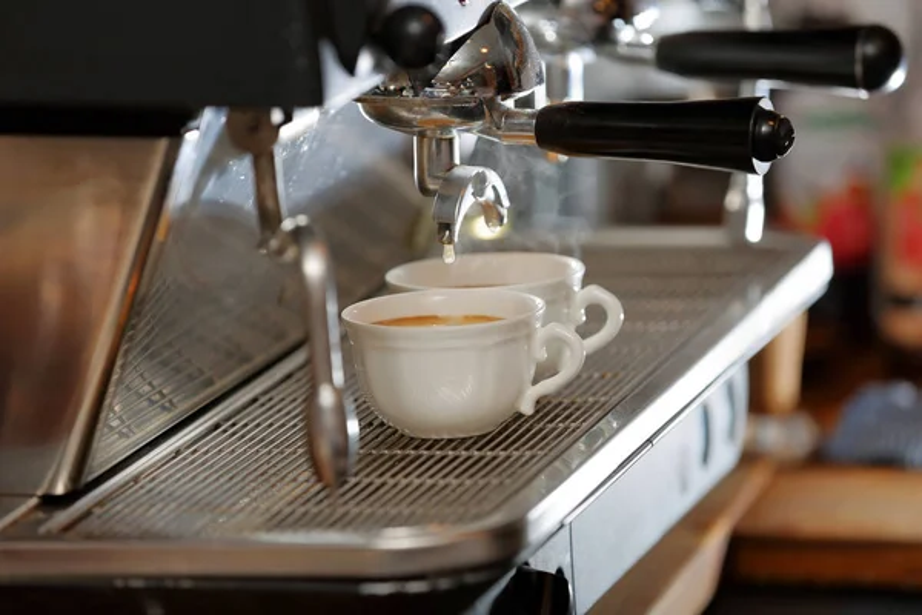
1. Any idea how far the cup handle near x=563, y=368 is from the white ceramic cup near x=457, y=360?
77 mm or so.
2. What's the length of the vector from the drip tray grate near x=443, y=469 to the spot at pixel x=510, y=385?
Best guess: 62 mm.
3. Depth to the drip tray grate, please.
I'd estimate 1126 mm.
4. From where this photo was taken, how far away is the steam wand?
That's 996 mm.
